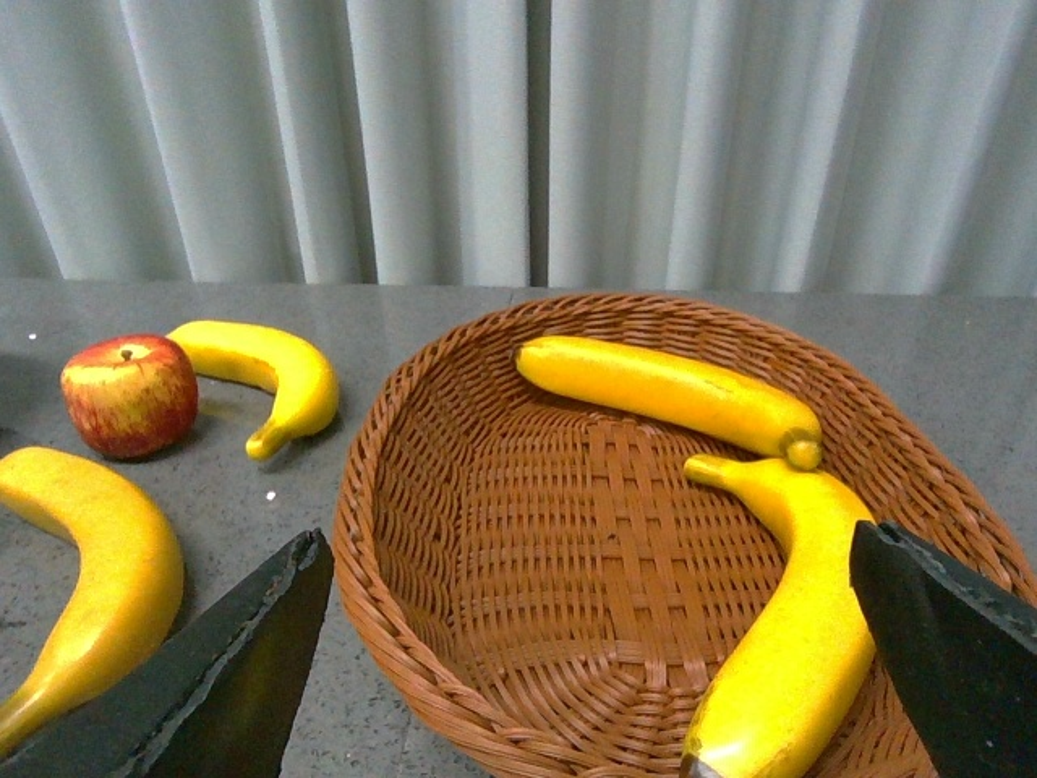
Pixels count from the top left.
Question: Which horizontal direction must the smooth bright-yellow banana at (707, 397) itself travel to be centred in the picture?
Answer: left

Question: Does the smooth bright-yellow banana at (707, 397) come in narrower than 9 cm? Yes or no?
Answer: Yes

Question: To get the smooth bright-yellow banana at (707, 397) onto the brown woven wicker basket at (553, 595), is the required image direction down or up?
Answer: down

